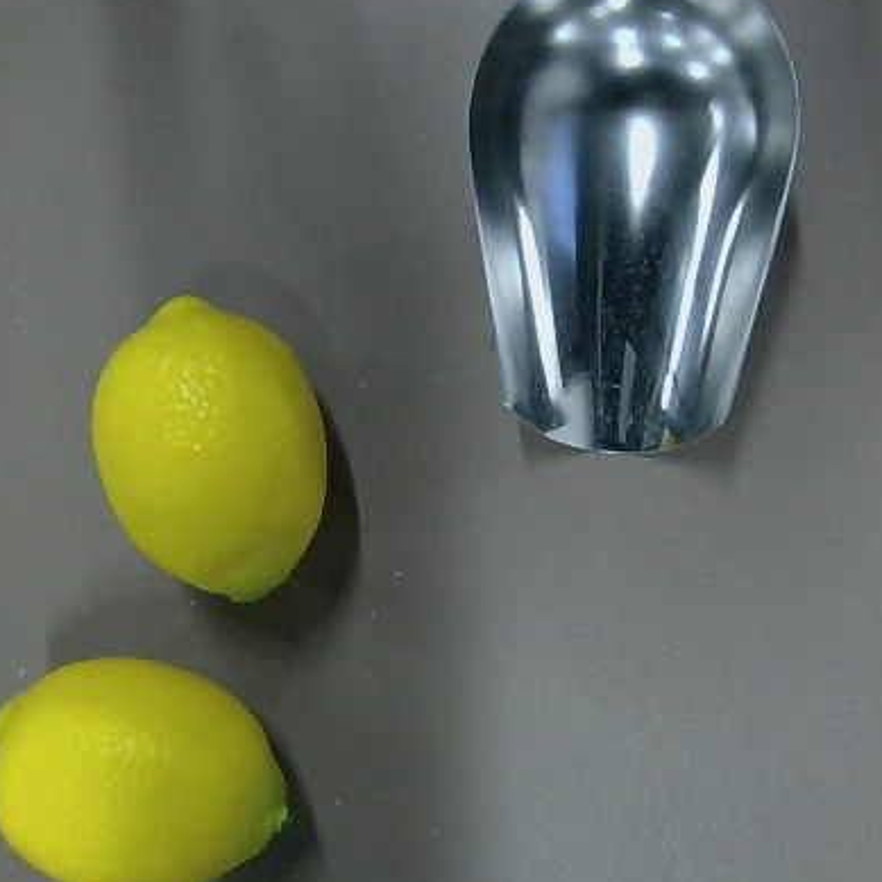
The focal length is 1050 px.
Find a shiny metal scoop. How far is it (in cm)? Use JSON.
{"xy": [633, 100], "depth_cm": 31.0}
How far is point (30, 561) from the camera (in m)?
0.363
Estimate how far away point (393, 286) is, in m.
0.355
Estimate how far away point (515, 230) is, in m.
0.322
